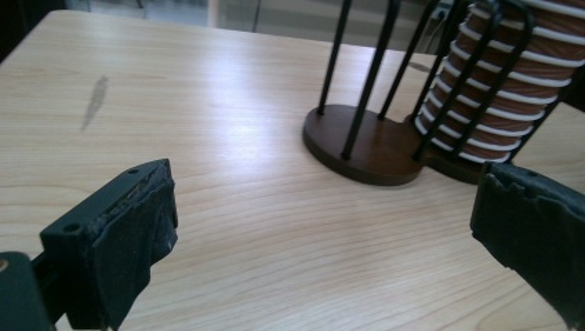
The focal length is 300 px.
**distance camera the spot at pixel <320, 86>
I need it in millimeters. Roughly is fine.**
about 360 mm

**How far does the spot at pixel <415, 297> lie from the point of view of this shot, in millimeters? Roughly is fine.**
about 155 mm

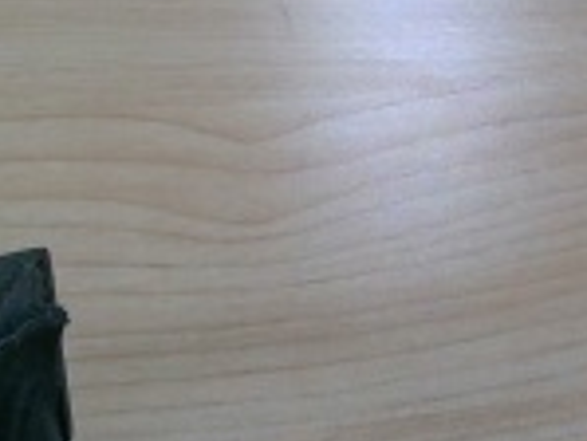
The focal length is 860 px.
**distance camera the spot at pixel <537, 293>
I need it in millimeters. Roughly is fine.**
about 156 mm

**How far does the spot at pixel <451, 127> lie from the point of view of this shot, in millimeters? Roughly is fine.**
about 192 mm

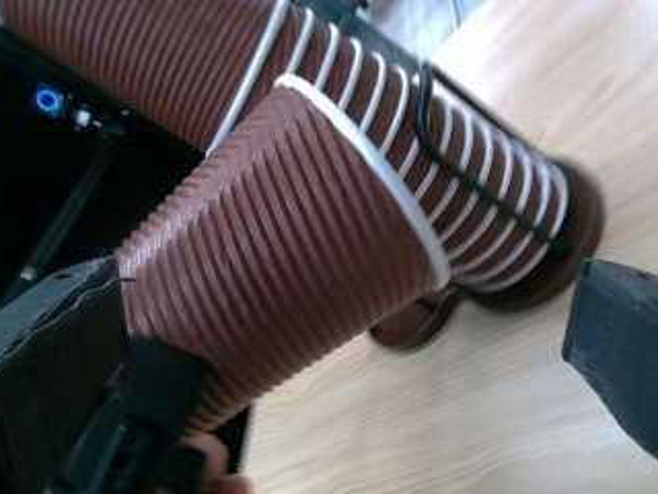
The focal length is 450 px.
**distance camera the spot at pixel <253, 27>
I need it in millimeters. Roughly is fine.**
about 186 mm

**How far does the spot at pixel <634, 23> lie from the point of view of this shot, in millimeters? Roughly is fine.**
about 298 mm

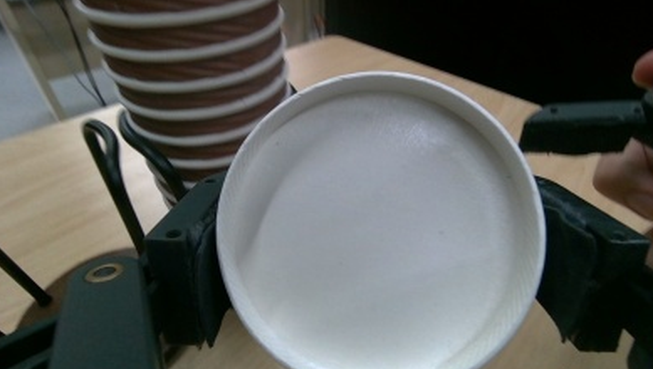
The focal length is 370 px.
**distance camera the spot at pixel <301, 79>
I need it in millimeters. Roughly is fine.**
about 546 mm

**How far does the spot at pixel <61, 89> lie from the point of view of this shot, in millimeters? Roughly is fine.**
about 1506 mm

